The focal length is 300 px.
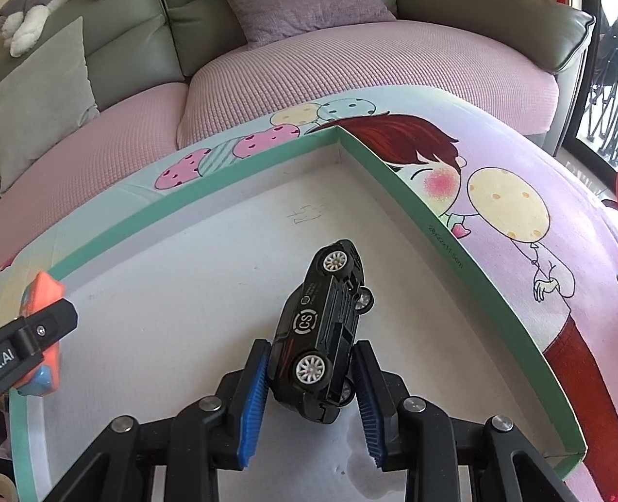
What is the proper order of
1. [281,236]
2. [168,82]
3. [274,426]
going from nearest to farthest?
[274,426] < [281,236] < [168,82]

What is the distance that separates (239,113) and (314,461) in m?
0.390

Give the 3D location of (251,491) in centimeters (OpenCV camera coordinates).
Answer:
(-2.5, 10.4, 9.7)

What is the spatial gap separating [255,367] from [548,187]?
22.3cm

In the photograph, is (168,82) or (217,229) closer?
(217,229)

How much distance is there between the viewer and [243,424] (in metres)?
0.069

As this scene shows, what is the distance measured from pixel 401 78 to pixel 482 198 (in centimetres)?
29.1

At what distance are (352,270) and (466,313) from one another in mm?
63

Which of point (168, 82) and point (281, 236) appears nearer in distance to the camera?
point (281, 236)

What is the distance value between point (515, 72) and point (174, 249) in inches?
25.76

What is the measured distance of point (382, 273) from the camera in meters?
0.152

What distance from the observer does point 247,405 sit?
0.248 feet

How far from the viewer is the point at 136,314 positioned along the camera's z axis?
0.165m

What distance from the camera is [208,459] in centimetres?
5.5

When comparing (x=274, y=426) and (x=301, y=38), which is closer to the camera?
(x=274, y=426)

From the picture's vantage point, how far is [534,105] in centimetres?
43.4

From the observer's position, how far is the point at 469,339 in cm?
12.1

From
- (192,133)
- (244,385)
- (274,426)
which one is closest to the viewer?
(244,385)

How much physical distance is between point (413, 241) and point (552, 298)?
0.085 metres

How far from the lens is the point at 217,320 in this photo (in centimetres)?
15.2

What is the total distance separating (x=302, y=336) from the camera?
99 millimetres

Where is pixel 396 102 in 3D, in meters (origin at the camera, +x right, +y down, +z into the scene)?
(0.089, -0.153, 0.269)

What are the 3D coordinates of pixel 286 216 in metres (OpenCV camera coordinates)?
(-0.014, -0.022, 0.189)
